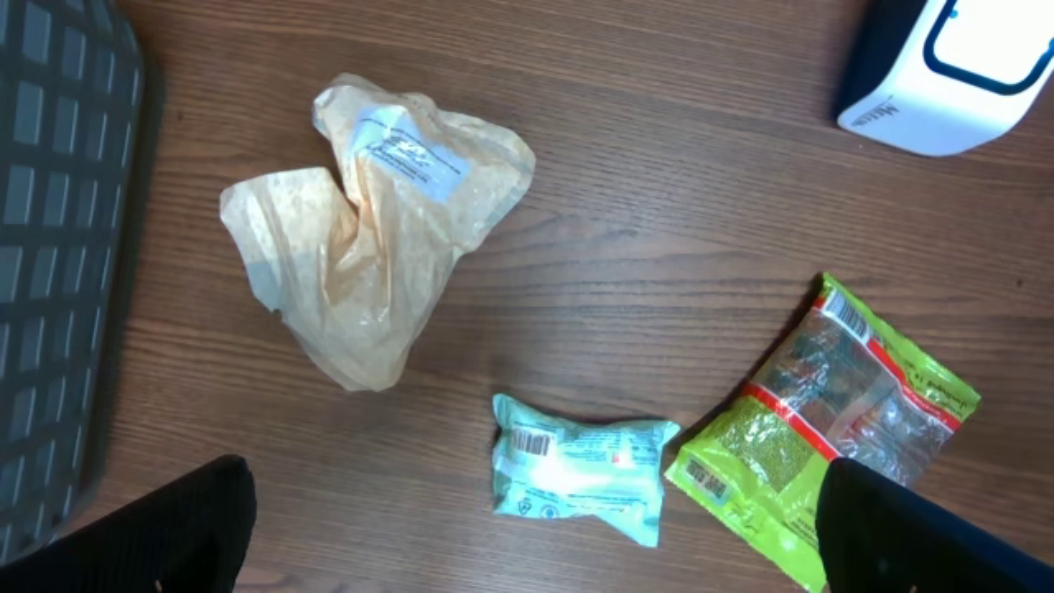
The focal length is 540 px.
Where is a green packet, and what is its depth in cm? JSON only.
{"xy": [850, 396], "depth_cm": 36.7}
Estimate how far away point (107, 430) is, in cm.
36.3
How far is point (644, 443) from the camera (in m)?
0.348
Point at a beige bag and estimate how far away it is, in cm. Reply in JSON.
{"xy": [349, 257], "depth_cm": 30.4}
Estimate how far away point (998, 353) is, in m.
0.398
